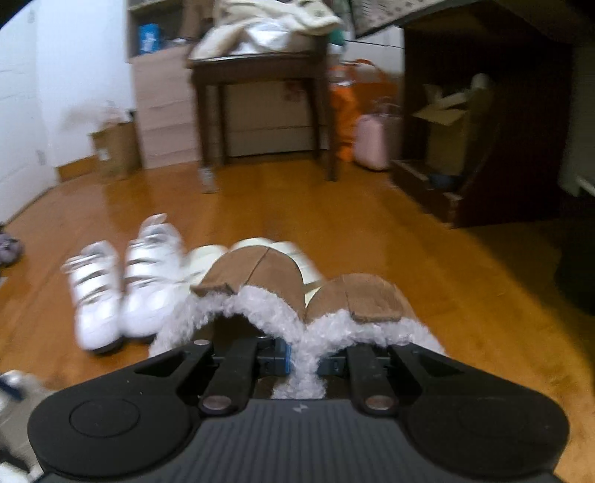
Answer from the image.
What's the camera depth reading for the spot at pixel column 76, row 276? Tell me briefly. The camera is 37.5 centimeters from the spot at pixel column 76, row 276.
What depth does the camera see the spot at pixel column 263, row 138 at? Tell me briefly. That's 114.2 centimeters.
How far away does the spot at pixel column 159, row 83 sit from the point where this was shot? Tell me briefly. Close to 96.2 centimeters.
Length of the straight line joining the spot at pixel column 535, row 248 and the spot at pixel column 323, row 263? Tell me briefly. approx 59.8 centimeters
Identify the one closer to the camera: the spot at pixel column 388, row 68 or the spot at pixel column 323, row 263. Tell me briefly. The spot at pixel column 323, row 263, I think.
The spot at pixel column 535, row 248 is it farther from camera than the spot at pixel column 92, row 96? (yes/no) No
